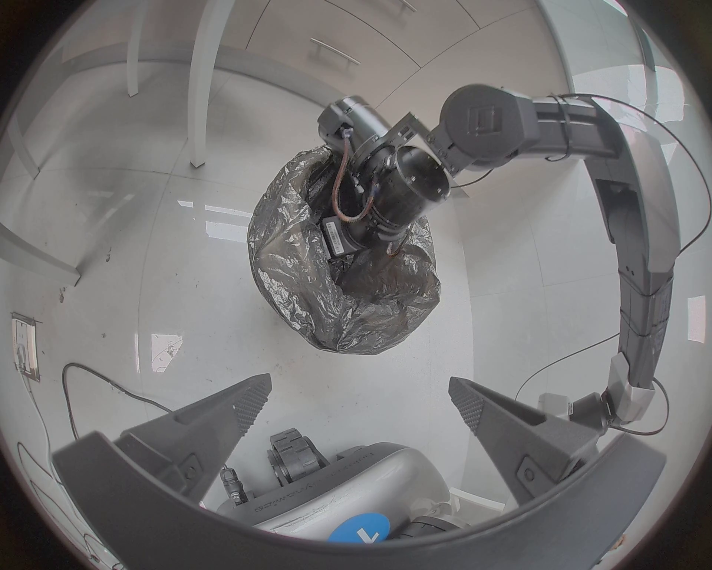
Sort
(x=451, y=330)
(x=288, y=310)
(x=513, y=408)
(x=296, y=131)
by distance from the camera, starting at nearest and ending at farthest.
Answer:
(x=513, y=408), (x=288, y=310), (x=296, y=131), (x=451, y=330)

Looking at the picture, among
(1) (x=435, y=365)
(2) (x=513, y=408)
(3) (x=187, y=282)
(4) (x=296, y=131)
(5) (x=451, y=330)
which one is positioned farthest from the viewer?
(5) (x=451, y=330)

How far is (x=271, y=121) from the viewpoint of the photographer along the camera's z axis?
417 millimetres

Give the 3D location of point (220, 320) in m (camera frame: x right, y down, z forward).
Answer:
(-0.249, 0.064, 0.306)

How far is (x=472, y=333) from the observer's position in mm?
932

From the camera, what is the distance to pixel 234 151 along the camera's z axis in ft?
1.158

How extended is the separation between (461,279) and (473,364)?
47.3cm

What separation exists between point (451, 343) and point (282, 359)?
27.96 inches

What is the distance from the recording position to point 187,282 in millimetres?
280

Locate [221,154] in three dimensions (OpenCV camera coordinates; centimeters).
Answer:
(-31.1, -30.5, 33.3)

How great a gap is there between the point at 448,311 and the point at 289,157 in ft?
2.694

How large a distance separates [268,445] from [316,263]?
0.408 m

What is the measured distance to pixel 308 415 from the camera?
368 mm

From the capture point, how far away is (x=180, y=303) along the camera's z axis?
26.7 cm

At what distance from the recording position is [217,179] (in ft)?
1.075

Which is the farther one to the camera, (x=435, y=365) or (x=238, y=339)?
(x=435, y=365)

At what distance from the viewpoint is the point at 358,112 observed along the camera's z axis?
0.499 feet

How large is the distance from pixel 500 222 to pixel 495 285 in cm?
34.0

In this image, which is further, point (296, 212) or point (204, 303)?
point (204, 303)

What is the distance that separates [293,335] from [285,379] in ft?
0.307

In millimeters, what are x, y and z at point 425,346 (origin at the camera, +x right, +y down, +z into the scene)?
(249, 218, 646)

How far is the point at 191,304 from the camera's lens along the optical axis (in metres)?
0.279

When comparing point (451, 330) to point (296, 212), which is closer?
point (296, 212)
